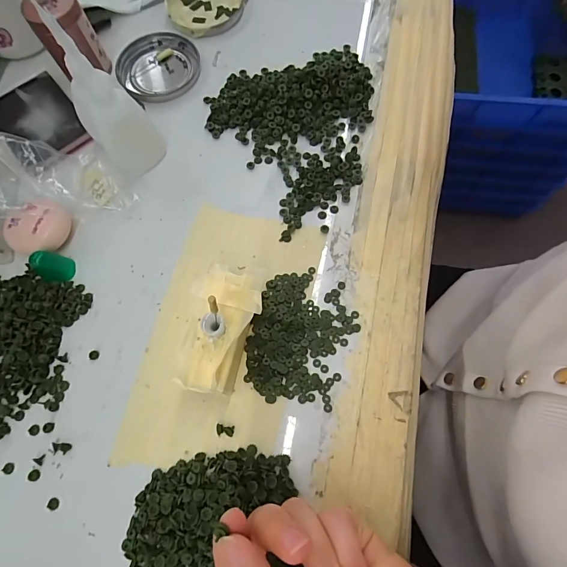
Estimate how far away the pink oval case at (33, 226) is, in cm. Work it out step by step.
Opposite edges: (2, 229), (72, 229)
True size ≈ 5.5 cm
Apparent size = 72 - 2 = 70 px
Focal length ≈ 360 px
Depth = focal length × true size / apparent size = 360 × 5.5 / 70 = 28.3 cm
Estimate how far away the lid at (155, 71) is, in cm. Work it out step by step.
Opposite edges: (115, 67), (200, 67)
True size ≈ 8.3 cm
Apparent size = 200 - 115 = 85 px
Depth = focal length × true size / apparent size = 360 × 8.3 / 85 = 35.2 cm
